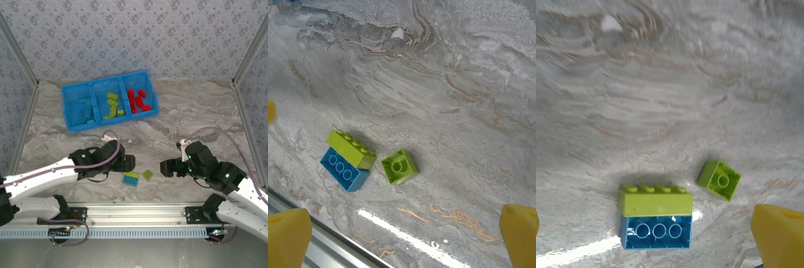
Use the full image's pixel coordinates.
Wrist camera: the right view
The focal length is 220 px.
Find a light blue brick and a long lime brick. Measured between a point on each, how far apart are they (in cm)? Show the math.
Light blue brick: at (656, 231), depth ≈ 20.4 cm
Long lime brick: at (655, 200), depth ≈ 19.0 cm
Offset in the image plane ≈ 3.4 cm
Depth offset = 20.4 - 19.0 = 1.4 cm
Straight-line distance = sqrt(offset in the image plane^2 + depth offset^2) = sqrt(3.4^2 + 1.4^2) = 3.7 cm
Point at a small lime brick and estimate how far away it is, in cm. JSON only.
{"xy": [719, 178], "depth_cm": 23.1}
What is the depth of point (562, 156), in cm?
20.1
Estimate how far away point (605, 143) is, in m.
0.21
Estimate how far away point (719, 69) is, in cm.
25.9
